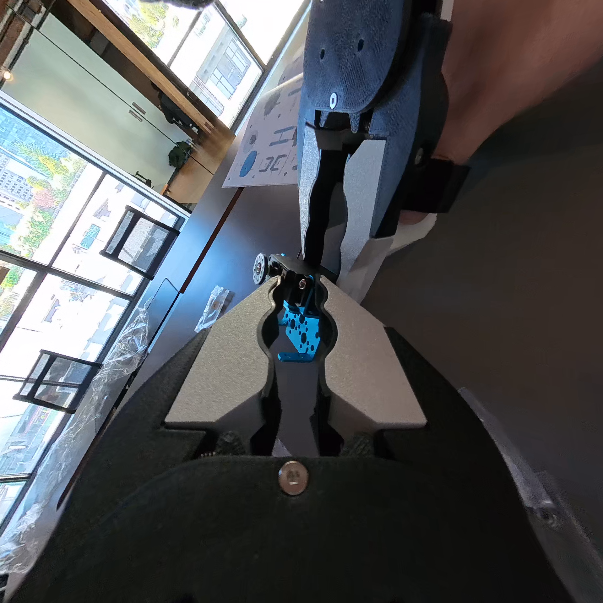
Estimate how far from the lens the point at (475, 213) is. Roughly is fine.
15 cm
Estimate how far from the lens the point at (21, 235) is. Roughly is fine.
239 cm
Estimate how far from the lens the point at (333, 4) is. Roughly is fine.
11 cm
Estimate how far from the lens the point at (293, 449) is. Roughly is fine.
17 cm
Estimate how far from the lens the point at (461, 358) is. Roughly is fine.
13 cm
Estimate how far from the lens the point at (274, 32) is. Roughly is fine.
313 cm
